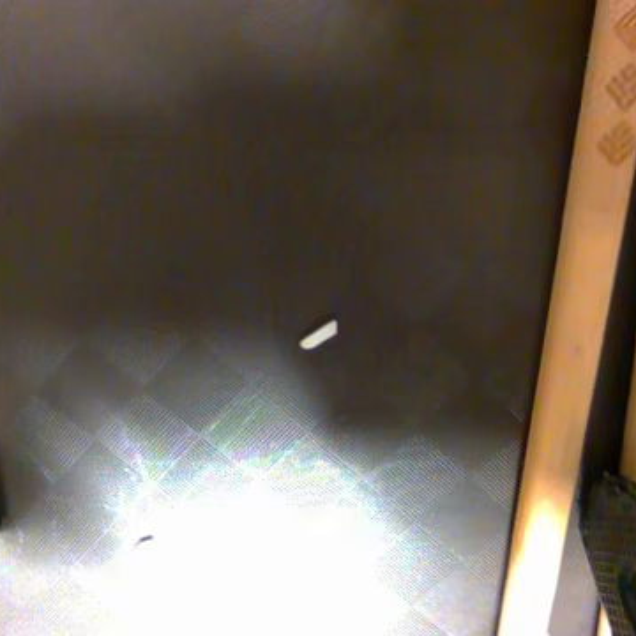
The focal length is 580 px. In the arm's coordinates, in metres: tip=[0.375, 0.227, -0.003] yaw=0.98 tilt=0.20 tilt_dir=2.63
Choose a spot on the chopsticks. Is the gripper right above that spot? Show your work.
Chopsticks: pixel (582, 354)
Going straight down, the gripper lands at: (293, 508)
Offset right in the picture ≈ 0.045 m
Offset up in the picture ≈ 0.029 m
Picture right, in the arm's axes = (cos(yaw), sin(yaw)) = (cos(0.98), sin(0.98)) = (0.557, 0.830)
Picture up, in the arm's axes = (-sin(yaw), cos(yaw)) = (-0.830, 0.557)
Move = offset right * picture right + offset up * picture up = 0.045 * (0.557, 0.830) + 0.029 * (-0.830, 0.557) = (0.001, 0.054) m
Goal = tip + move = (0.375, 0.227) + (0.001, 0.054) = (0.376, 0.281) m
Distance to move = sqrt(0.001^2 + 0.054^2) = 0.054 m
Lined up (within 0.02 m)? 0.054 >= 0.02, so no
